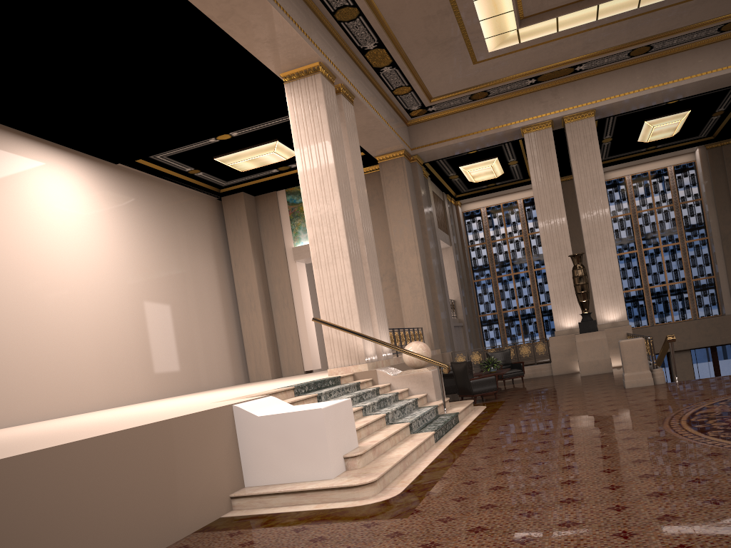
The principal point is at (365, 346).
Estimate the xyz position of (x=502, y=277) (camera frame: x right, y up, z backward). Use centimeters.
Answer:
(512, 256, -2355)

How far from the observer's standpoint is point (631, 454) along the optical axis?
220 inches

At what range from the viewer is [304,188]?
434 inches

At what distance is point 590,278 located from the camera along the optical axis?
15812 mm

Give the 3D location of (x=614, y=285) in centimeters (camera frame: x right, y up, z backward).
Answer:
(614, 151, -1553)

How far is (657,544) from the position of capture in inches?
131

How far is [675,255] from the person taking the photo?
21.7 metres

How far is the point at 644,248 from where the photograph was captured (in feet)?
72.2

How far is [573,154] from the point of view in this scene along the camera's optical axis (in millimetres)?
15703

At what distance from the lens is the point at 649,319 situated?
867 inches

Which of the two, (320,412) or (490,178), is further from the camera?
(490,178)

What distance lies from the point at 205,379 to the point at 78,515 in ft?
40.4

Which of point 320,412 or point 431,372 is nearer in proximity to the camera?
point 320,412

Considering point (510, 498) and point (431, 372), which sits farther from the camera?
point (431, 372)

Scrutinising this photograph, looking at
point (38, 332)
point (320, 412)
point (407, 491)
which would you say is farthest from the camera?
point (38, 332)

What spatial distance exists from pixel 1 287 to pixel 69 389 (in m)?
2.22

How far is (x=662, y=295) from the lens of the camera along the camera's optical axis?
21.9 metres

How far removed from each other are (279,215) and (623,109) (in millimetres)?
9558

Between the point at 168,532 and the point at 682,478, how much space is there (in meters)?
3.88

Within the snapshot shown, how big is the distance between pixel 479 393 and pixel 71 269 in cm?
831

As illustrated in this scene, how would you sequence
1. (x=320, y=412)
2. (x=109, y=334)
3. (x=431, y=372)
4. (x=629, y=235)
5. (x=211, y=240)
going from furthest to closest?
1. (x=629, y=235)
2. (x=211, y=240)
3. (x=109, y=334)
4. (x=431, y=372)
5. (x=320, y=412)

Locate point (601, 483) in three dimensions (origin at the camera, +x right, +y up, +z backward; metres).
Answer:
(1.78, -1.04, -4.75)

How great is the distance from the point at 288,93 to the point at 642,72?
30.0ft
